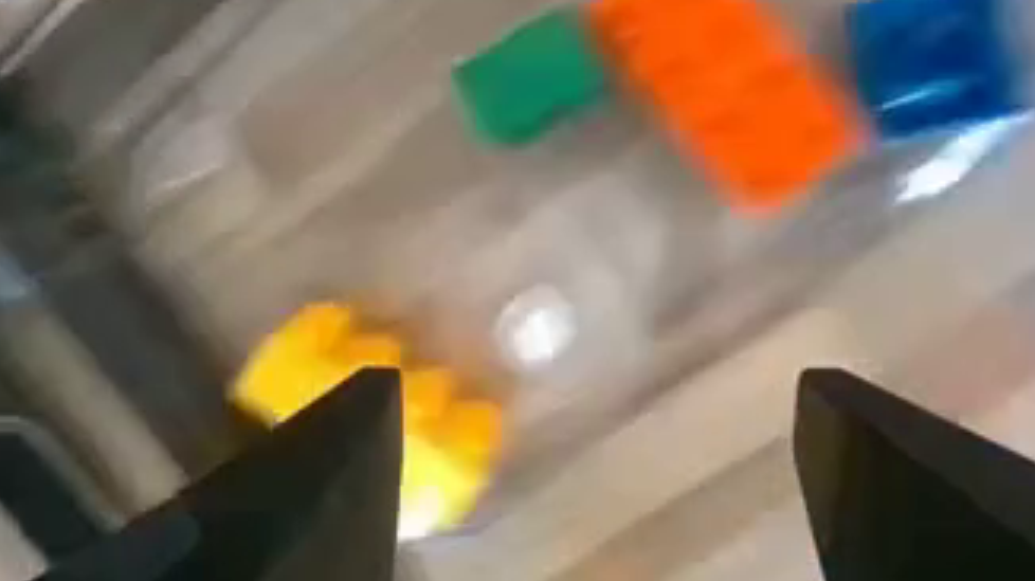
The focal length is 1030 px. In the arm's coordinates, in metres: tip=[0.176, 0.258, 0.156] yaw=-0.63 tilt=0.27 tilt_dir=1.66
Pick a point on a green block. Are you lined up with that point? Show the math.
Green block: at (534, 80)
Going straight down, the gripper lands at: (664, 210)
Gap right in the picture ≈ -0.027 m
Gap up in the picture ≈ 0.034 m
Picture right, in the arm's axes = (cos(yaw), sin(yaw)) = (cos(-0.63), sin(-0.63)) = (0.808, -0.589)
Picture up, in the arm's axes = (-sin(yaw), cos(yaw)) = (0.589, 0.808)
Move = gap right × picture right + gap up × picture up = -0.027 × (0.808, -0.589) + 0.034 × (0.589, 0.808) = (-0.002, 0.043) m
Target = tip + move = (0.176, 0.258) + (-0.002, 0.043) = (0.174, 0.301) m
Length of the move = √((-0.002)² + 0.043²) = 0.043 m
Lined up (within 0.02 m)? 0.043 ≥ 0.02, so no
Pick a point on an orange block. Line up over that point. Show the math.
Orange block: at (744, 96)
Going straight down, the gripper lands at: (664, 210)
Gap right in the picture ≈ 0.019 m
Gap up in the picture ≈ 0.030 m
Picture right, in the arm's axes = (cos(yaw), sin(yaw)) = (cos(-0.63), sin(-0.63)) = (0.808, -0.589)
Picture up, in the arm's axes = (-sin(yaw), cos(yaw)) = (0.589, 0.808)
Move = gap right × picture right + gap up × picture up = 0.019 × (0.808, -0.589) + 0.030 × (0.589, 0.808) = (0.033, 0.013) m
Target = tip + move = (0.176, 0.258) + (0.033, 0.013) = (0.209, 0.271) m
Length of the move = √(0.033² + 0.013²) = 0.035 m
Lined up already (within 0.02 m)? 0.035 ≥ 0.02, so no
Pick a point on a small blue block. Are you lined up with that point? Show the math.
Small blue block: at (934, 55)
Going straight down, the gripper lands at: (664, 210)
Gap right in the picture ≈ 0.060 m
Gap up in the picture ≈ 0.039 m
Picture right, in the arm's axes = (cos(yaw), sin(yaw)) = (cos(-0.63), sin(-0.63)) = (0.808, -0.589)
Picture up, in the arm's axes = (-sin(yaw), cos(yaw)) = (0.589, 0.808)
Move = gap right × picture right + gap up × picture up = 0.060 × (0.808, -0.589) + 0.039 × (0.589, 0.808) = (0.071, -0.004) m
Target = tip + move = (0.176, 0.258) + (0.071, -0.004) = (0.247, 0.254) m
Length of the move = √(0.071² + (-0.004)²) = 0.071 m
Lined up (within 0.02 m)? 0.071 ≥ 0.02, so no
